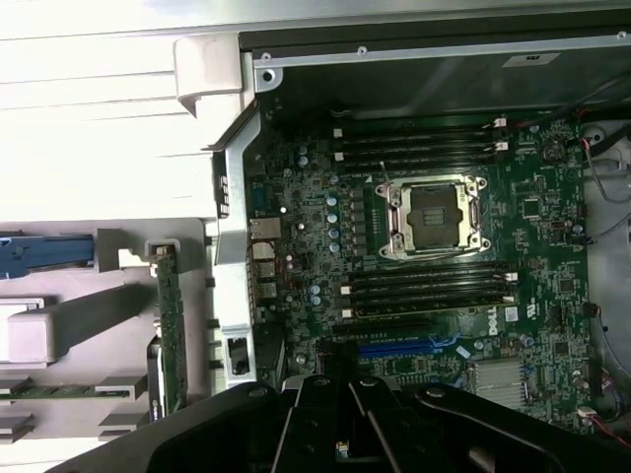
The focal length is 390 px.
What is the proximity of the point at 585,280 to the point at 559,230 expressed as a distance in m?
0.053

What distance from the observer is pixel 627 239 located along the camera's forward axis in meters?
0.361

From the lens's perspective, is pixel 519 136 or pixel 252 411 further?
pixel 519 136

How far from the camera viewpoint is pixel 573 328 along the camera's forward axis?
0.356 m

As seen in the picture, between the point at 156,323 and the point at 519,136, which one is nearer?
the point at 156,323

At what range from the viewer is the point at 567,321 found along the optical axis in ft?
1.168

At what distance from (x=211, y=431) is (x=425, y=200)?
0.976 feet

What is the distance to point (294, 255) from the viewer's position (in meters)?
0.348

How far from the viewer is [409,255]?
13.75 inches

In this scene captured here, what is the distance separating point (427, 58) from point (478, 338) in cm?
25.6

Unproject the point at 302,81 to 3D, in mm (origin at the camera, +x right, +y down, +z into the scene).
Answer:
(-7, -94, 228)

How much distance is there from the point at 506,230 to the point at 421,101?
0.461 ft

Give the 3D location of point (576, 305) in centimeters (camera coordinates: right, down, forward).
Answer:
(24.2, 6.0, 35.5)

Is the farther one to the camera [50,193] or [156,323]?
[50,193]

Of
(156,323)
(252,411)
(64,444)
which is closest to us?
(252,411)

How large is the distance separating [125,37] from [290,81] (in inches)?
9.26

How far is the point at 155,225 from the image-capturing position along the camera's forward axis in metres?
0.362

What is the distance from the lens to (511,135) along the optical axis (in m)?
0.347

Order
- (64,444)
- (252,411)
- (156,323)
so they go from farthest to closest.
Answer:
(64,444) > (156,323) > (252,411)

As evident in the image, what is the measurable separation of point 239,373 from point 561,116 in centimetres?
34.8

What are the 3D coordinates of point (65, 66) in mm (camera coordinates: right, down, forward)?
(-235, -165, 361)

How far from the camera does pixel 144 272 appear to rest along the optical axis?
0.363m

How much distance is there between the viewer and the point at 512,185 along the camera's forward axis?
0.351 m
